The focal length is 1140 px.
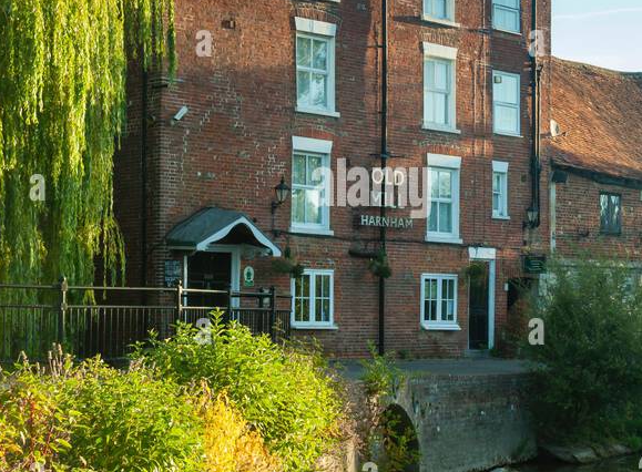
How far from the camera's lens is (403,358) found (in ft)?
92.3

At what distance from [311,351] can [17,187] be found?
5.29 m

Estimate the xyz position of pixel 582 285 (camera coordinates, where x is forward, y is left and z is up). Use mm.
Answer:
(25695, -5940, -1120)

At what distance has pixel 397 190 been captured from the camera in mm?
28791

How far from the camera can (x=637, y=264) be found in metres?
34.5

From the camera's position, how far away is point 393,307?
28.3 m

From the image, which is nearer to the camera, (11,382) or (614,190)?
(11,382)

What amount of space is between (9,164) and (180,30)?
8742 mm

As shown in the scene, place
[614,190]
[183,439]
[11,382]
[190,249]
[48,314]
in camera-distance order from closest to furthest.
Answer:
[183,439] < [11,382] < [48,314] < [190,249] < [614,190]

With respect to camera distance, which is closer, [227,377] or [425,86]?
[227,377]

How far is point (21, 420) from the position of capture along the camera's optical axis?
7.95 metres

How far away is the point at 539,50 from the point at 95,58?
1712 centimetres

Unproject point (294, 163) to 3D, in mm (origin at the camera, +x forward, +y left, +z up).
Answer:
(26842, 613, 1700)

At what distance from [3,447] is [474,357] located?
23.8m

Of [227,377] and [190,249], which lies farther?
[190,249]

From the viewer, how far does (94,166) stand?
18.9 metres

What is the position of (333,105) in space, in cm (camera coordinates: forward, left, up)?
(2771, -31, 315)

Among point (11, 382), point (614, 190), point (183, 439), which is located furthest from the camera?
point (614, 190)

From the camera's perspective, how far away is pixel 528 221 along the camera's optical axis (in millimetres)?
32147

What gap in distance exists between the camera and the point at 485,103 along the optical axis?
31158 millimetres

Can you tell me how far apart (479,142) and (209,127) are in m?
8.99

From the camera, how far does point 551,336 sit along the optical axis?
25.2m

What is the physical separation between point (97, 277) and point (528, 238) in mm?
13745
